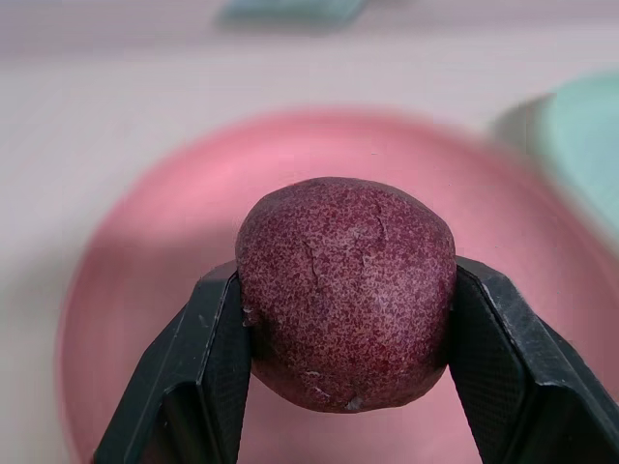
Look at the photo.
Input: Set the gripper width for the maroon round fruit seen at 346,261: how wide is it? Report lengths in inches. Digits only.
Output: 1.8
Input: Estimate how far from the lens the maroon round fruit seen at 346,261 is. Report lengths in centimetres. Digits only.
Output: 7.8
